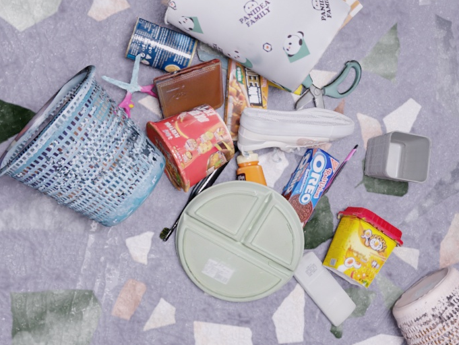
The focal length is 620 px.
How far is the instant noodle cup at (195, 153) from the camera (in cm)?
107.2
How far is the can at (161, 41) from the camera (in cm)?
109.6
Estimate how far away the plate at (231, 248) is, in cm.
109.4
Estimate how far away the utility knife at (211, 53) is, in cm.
117.9
